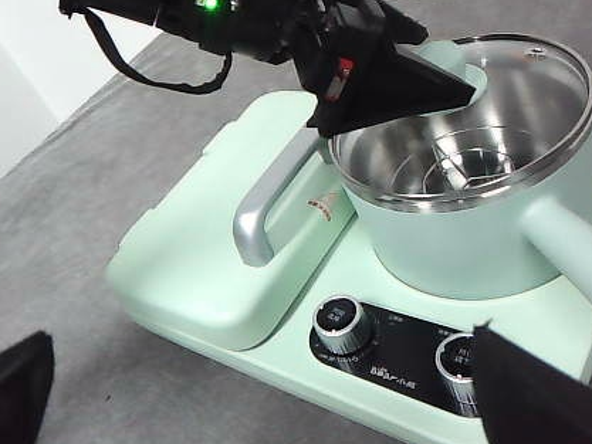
The forward distance from the fingertips along the approach axis to the lid seen at (456, 159) is 29.0 centimetres.
The left/right gap between the gripper fingers and the lid seen at (456, 159) measures 12.6 centimetres right.
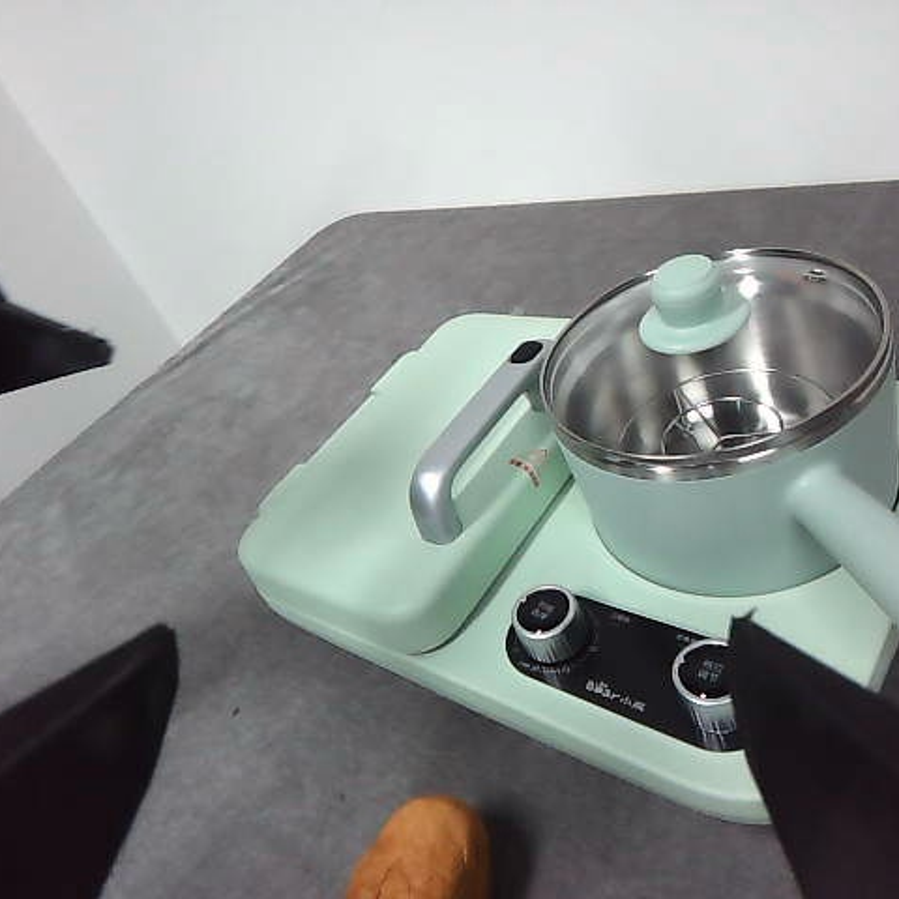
The forward distance from the fingertips along the approach axis to the mint-green knob seen at (692, 317) is 26.5 centimetres.
The left/right gap between the gripper fingers and the mint-green knob seen at (692, 317) measures 10.6 centimetres right.
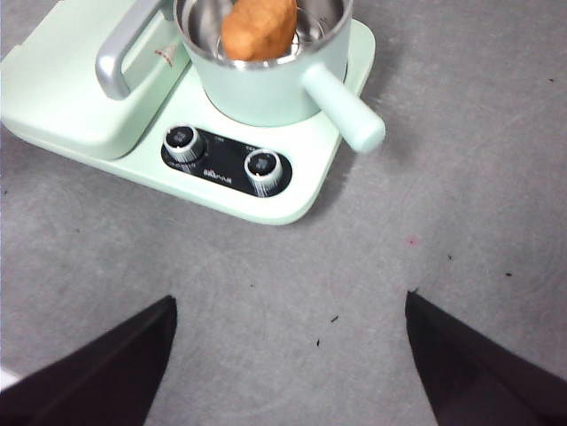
The forward distance from the fingertips along the approach axis to the lid seen at (56, 104) is 29.9 centimetres.
The left/right gap between the gripper fingers and the orange-brown potato seen at (259, 28) measures 2.7 centimetres left.
